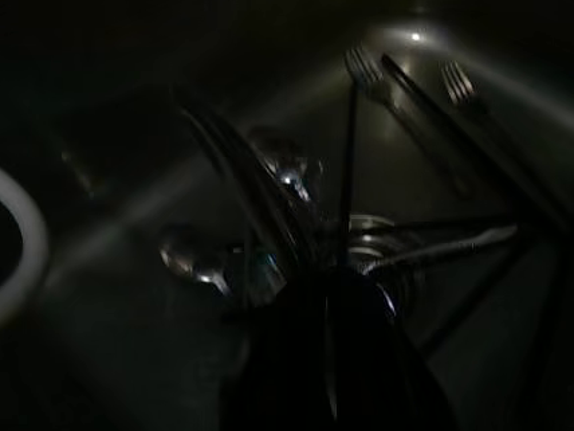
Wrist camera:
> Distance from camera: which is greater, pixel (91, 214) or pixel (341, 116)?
pixel (341, 116)
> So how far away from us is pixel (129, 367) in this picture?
around 341mm
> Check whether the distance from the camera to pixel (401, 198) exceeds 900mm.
no
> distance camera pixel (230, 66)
around 396mm
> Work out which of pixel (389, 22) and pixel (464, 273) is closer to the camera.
pixel (464, 273)
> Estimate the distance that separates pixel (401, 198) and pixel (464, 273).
around 75mm
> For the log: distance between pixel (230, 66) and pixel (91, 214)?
around 144mm
